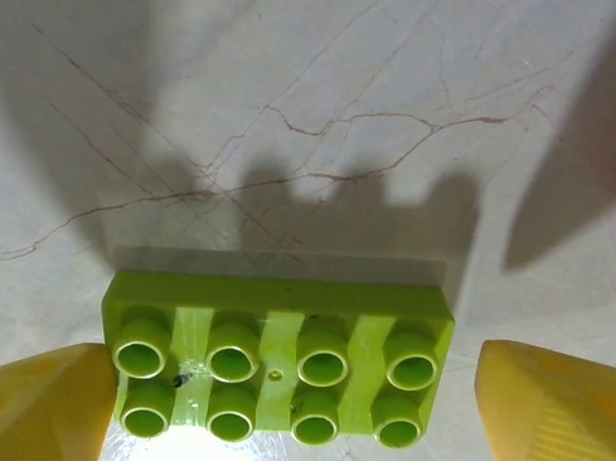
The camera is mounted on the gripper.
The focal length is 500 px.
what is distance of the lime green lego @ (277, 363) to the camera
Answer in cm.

9.2

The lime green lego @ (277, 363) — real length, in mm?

57

